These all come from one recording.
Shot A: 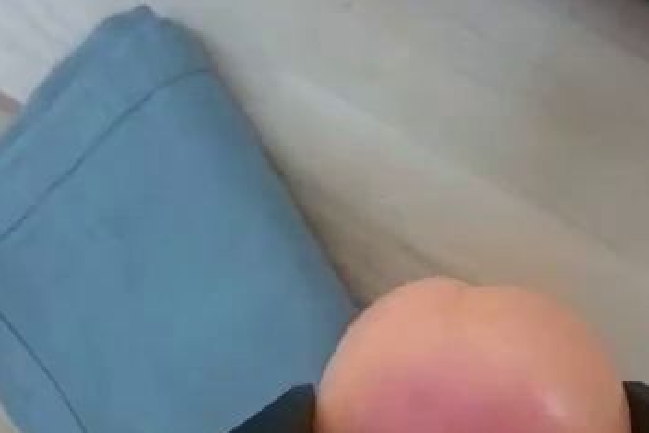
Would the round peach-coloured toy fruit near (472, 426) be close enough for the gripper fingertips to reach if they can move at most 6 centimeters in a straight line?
Yes.
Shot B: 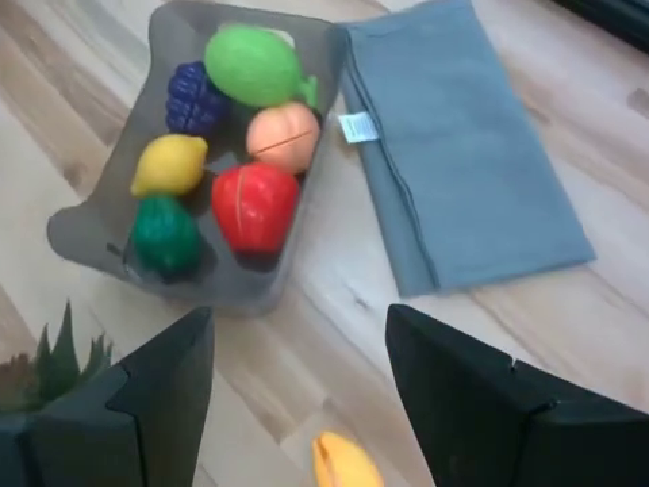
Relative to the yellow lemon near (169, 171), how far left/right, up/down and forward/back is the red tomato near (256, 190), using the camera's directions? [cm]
right 6.0; down 1.7; back 2.9
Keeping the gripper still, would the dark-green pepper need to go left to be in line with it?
No.
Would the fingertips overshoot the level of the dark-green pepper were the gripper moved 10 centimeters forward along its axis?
No.
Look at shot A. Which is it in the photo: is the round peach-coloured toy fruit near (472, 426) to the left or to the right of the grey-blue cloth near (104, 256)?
right
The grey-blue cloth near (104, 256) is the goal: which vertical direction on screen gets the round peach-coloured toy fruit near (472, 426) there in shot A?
up
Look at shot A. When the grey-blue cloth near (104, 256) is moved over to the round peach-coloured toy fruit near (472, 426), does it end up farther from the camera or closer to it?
closer
